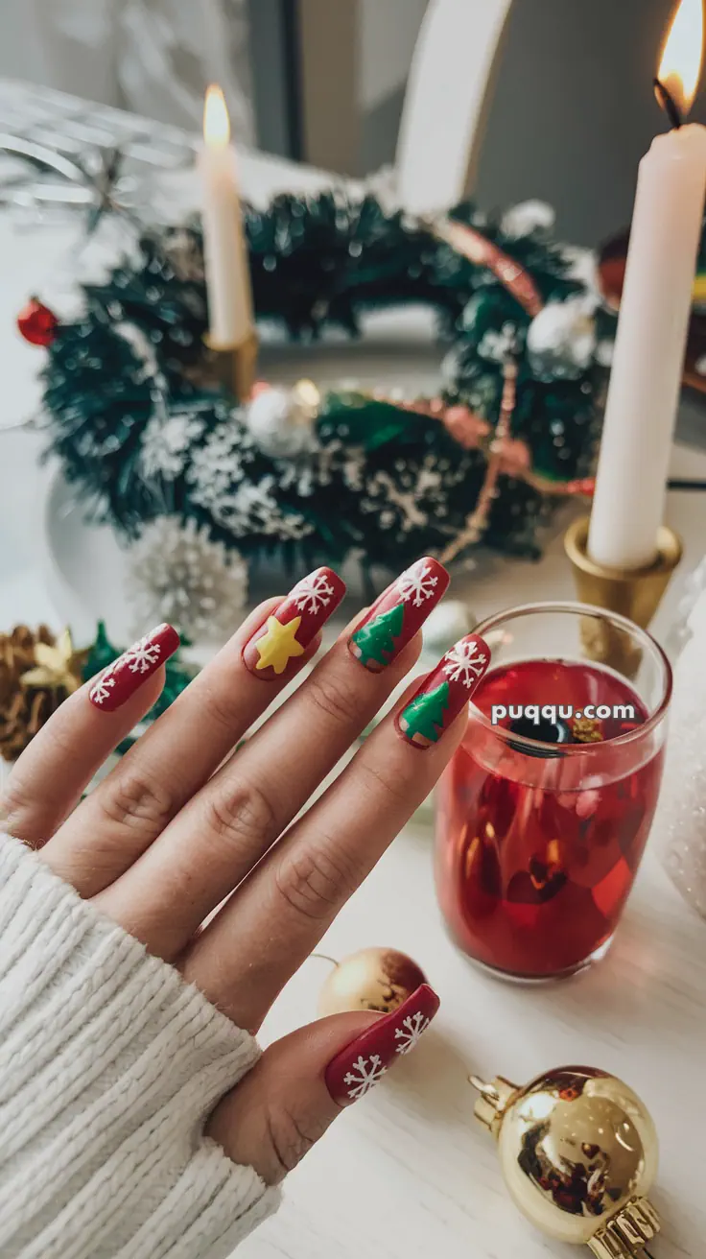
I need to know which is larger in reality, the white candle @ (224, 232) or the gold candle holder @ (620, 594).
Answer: the white candle
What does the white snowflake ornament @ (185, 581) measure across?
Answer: ~1.9 inches
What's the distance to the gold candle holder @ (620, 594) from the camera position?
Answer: ~19.4 inches
